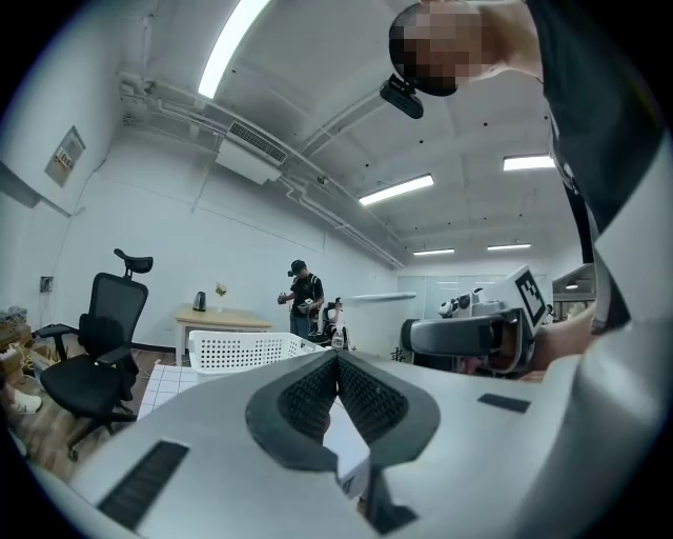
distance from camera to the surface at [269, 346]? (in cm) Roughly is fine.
About 51 centimetres.
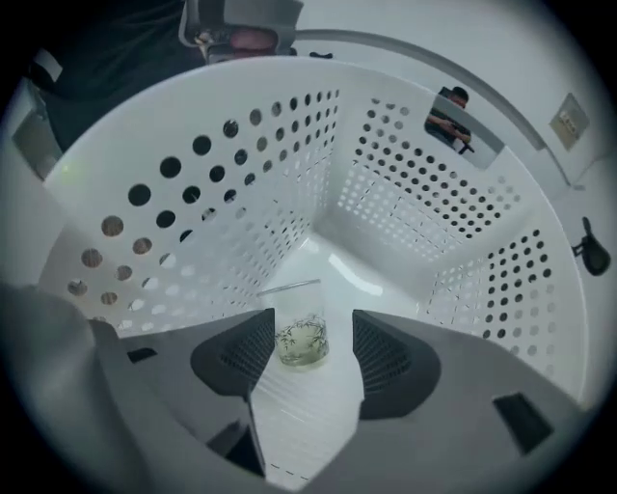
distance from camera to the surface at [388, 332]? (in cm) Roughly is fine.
About 7 centimetres.
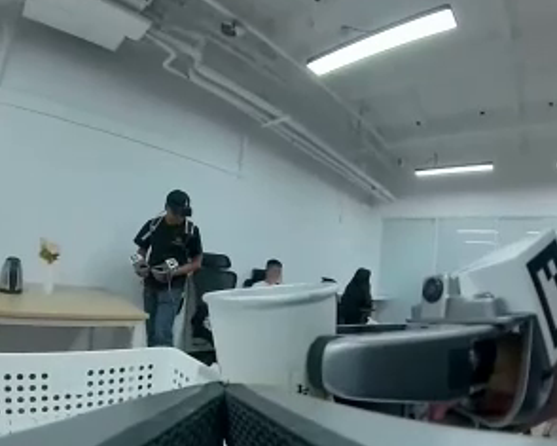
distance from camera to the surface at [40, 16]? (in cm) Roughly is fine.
About 149 centimetres.
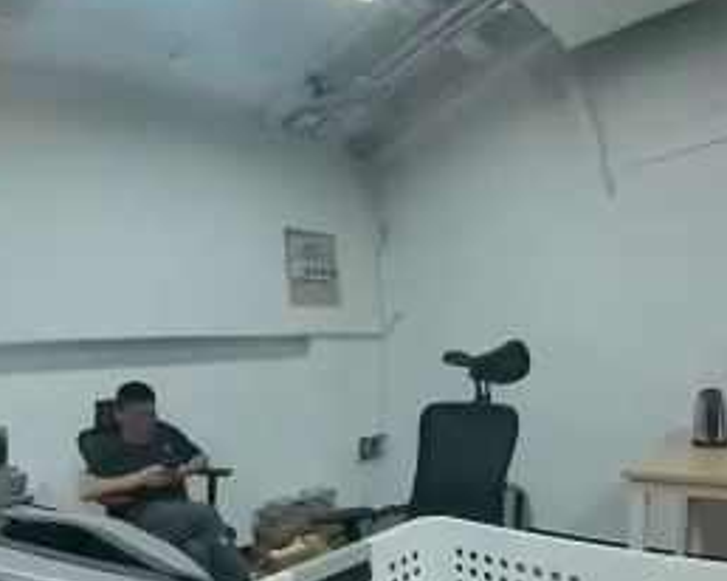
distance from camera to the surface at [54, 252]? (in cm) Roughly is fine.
About 209 centimetres.
